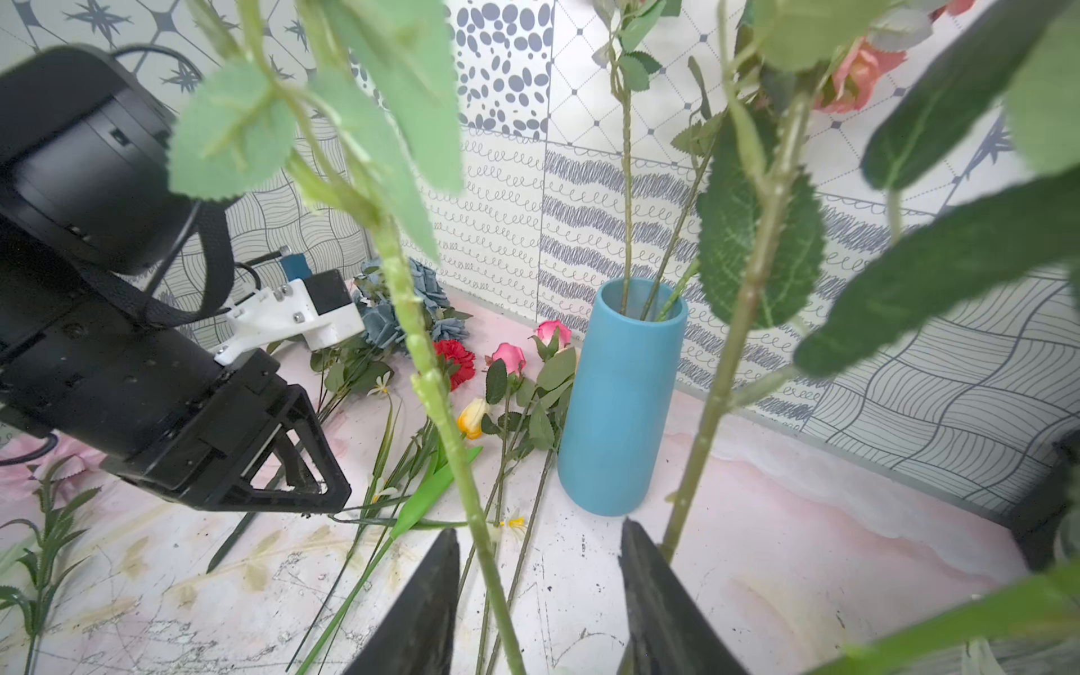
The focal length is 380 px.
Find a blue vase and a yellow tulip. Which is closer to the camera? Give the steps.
Blue vase: at (619, 403), depth: about 30.2 cm
Yellow tulip: at (473, 417), depth: about 42.6 cm
Compare the depths: 30.2 < 42.6
Answer: blue vase
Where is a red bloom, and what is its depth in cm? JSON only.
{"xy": [455, 354], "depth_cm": 48.6}
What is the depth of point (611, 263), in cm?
54.0
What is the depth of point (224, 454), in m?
0.173
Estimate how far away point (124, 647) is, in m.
0.288
